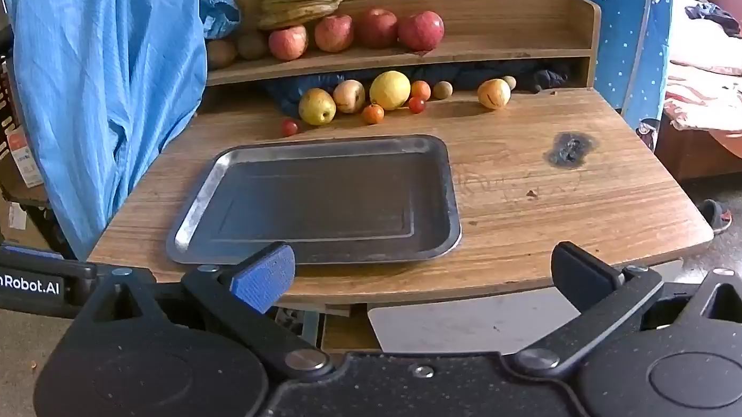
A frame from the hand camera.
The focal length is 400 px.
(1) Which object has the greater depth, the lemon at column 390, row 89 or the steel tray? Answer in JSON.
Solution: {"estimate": "lemon"}
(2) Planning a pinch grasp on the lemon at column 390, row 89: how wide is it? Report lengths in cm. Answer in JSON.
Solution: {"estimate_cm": 5.6}
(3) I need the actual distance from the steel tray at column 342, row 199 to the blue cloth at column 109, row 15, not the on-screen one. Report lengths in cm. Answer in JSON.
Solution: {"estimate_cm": 40.0}
